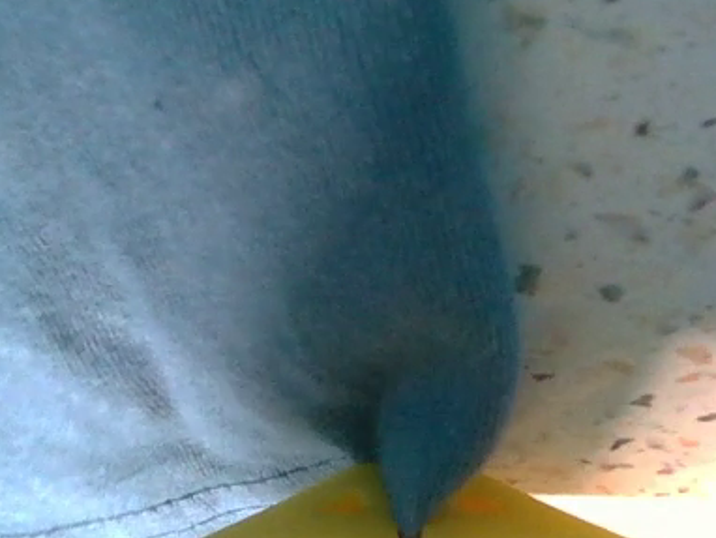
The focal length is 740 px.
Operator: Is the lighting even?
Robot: No, the lower corners are very bright while the middle of the fabric is in shadow.
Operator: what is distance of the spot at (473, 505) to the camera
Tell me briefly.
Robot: It's about 79 millimeters away.
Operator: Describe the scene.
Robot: A blue fabric with visible stitching fills the left and middle of the view, gathered near the yellow gripper parts at the bottom edge. To the right is a pale speckled surface with dark and brownish flecks.
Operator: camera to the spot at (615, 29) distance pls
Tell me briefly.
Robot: Roughly 46 millimeters from the viewpoint.
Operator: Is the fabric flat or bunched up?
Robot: It is bunched up into a fold near the bottom of the view, between the gripper's fingers.
